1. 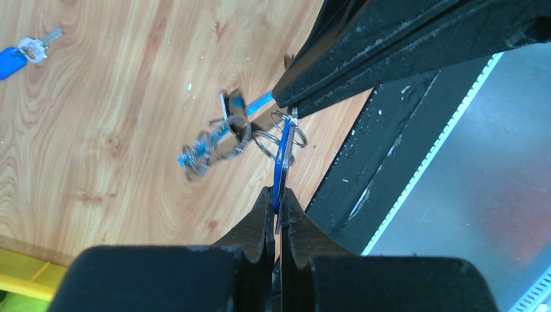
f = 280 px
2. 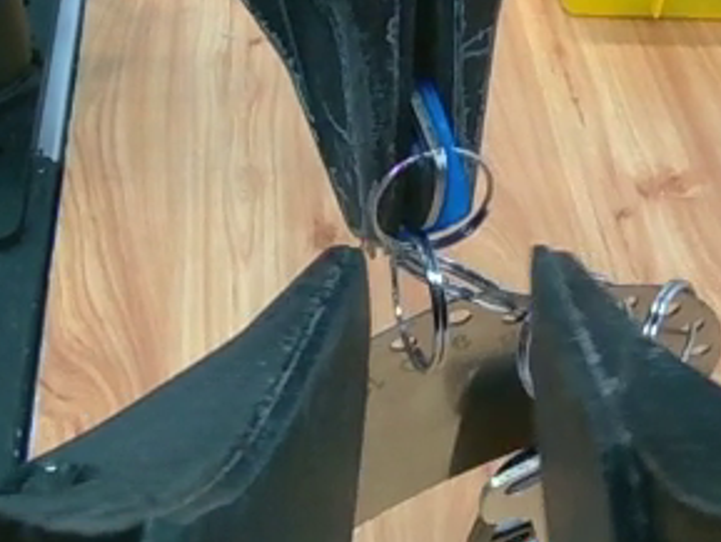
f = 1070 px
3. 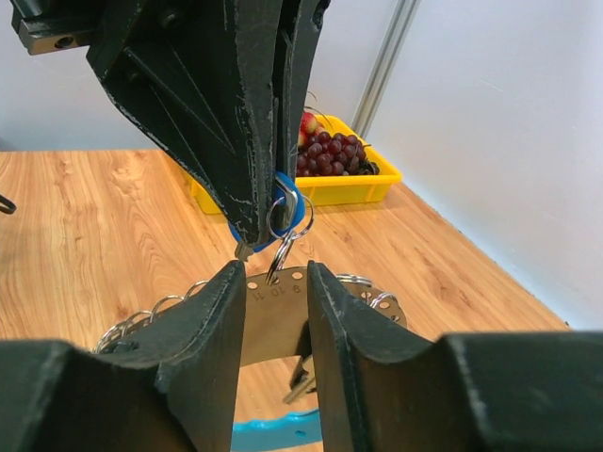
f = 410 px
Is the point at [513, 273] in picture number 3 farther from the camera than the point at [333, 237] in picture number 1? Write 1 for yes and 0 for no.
1

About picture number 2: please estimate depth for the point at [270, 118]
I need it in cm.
Around 52.6 cm.

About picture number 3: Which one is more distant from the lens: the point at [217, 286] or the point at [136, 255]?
The point at [136, 255].

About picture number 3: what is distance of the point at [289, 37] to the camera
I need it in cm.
Around 11.3 cm.

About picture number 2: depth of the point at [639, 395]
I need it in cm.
Around 9.3 cm.

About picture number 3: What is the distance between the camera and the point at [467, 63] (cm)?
Around 73.6 cm.

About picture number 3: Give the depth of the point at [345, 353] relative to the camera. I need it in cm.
Around 7.7 cm.

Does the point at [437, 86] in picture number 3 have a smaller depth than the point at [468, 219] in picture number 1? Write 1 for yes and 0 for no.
0

